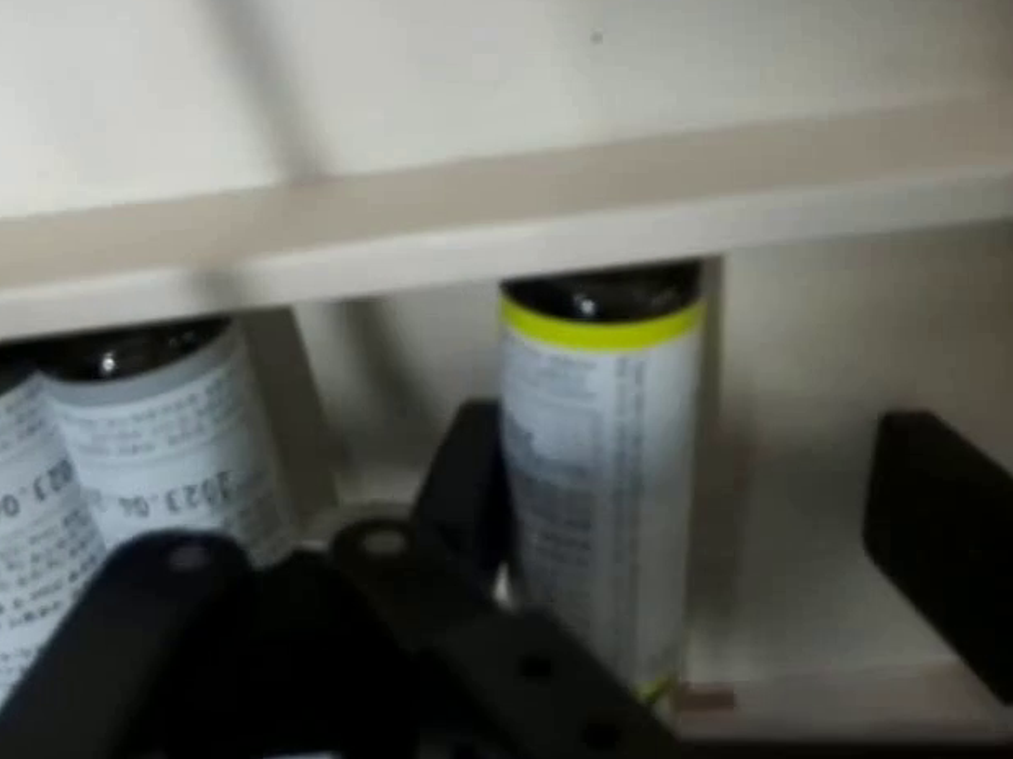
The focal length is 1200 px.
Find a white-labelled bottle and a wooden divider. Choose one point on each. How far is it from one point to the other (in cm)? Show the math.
White-labelled bottle: at (602, 459), depth ≈ 13.2 cm
Wooden divider: at (473, 204), depth ≈ 12.6 cm
Difference across the image ≈ 3.1 cm
Depth difference = 13.2 - 12.6 = 0.6 cm
Straight-line distance = sqrt(difference across the image^2 + depth difference^2) = sqrt(3.1^2 + 0.6^2) = 3.2 cm
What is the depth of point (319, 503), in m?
0.167
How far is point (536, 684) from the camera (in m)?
0.093
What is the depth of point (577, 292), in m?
0.125
